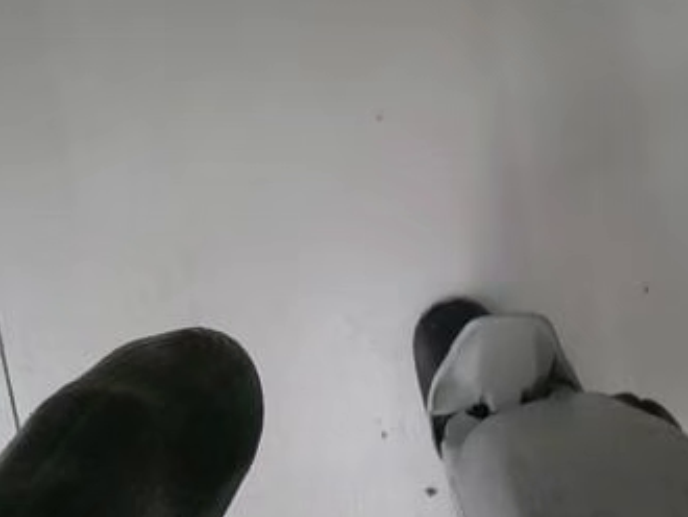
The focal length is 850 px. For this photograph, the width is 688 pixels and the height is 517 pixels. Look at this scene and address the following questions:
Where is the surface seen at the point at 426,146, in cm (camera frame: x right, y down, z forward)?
(6.2, -8.2, 63.1)

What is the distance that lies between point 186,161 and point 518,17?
0.266 meters

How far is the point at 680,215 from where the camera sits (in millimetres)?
606

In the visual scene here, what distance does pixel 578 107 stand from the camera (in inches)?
24.23

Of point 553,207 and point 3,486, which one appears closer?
point 3,486

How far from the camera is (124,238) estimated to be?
0.661 meters

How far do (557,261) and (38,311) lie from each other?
15.51 inches

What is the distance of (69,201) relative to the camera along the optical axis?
667 mm

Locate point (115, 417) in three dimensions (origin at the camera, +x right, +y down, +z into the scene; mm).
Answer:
(-20, 14, 75)

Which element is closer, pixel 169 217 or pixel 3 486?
pixel 3 486

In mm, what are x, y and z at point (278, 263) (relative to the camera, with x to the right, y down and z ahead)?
(-48, 4, 648)

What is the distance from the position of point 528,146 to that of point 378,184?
4.50 inches

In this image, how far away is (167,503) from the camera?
7.6 centimetres

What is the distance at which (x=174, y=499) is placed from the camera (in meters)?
0.078

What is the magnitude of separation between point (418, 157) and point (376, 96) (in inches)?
2.11

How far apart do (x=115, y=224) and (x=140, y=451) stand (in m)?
0.609

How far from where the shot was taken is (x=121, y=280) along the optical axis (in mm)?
662

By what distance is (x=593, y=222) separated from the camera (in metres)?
0.616

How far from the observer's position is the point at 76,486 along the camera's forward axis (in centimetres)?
6.7

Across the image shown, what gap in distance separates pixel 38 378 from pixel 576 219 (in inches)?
16.74

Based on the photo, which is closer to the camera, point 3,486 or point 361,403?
point 3,486
